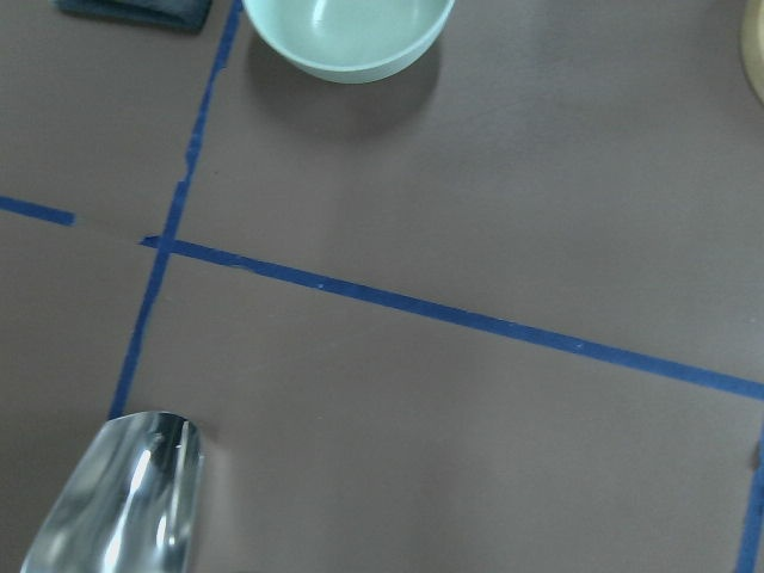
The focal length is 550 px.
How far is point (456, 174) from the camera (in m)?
0.366
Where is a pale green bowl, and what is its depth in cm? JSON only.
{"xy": [346, 35], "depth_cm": 37.8}
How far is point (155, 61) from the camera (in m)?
0.399
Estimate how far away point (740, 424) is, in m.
0.330
